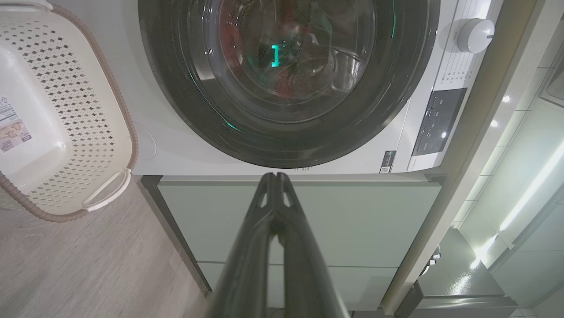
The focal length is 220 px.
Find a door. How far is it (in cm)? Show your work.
Position in the image: (184, 97)
Endpoints: (158, 84), (417, 84)
Span in the image = 417 - 158 = 259 px
True span ~ 47.8 cm
Depth = focal length * true span / span in the image = 220 * 47.8 / 259 = 40.6 cm
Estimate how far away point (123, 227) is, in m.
0.609
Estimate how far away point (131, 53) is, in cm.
41.6
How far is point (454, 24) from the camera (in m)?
0.359
